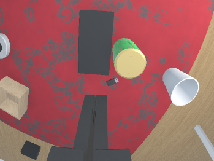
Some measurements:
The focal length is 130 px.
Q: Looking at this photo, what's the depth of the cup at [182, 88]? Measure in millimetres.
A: 377 mm.
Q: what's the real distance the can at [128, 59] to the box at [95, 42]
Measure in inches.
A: 4.9 in.
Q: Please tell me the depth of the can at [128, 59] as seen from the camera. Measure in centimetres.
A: 25.5 cm.
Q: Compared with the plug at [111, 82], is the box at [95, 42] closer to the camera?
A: Yes.
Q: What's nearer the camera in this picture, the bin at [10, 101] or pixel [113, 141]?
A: The bin at [10, 101].
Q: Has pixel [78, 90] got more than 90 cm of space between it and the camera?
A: No.
